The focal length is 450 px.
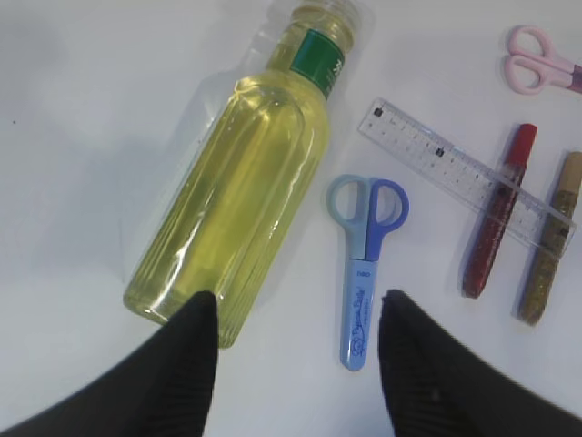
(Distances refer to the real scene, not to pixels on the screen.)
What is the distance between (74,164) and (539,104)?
319 mm

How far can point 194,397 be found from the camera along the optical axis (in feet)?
0.315

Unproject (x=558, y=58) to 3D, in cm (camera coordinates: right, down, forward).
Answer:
(19.7, -10.7, 33.2)

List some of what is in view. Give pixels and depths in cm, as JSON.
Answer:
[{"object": "blue scissors", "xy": [364, 247], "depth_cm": 28.6}]

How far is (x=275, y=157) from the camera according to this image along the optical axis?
22.7cm

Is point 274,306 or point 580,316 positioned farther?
point 580,316

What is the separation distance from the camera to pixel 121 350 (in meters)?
0.256

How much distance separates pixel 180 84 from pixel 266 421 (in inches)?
8.31

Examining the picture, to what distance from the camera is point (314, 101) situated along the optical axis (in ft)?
0.781

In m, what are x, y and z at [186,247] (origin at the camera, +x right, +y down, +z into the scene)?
(-0.050, 0.020, 0.213)

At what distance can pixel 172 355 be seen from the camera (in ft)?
0.281

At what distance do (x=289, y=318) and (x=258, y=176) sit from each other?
10.2cm

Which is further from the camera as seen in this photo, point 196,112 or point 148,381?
point 196,112

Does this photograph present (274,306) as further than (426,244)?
No

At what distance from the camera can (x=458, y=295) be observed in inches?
11.97

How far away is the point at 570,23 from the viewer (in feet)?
1.125

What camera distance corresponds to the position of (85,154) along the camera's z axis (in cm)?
26.2

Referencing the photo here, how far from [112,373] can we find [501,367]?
0.972 ft
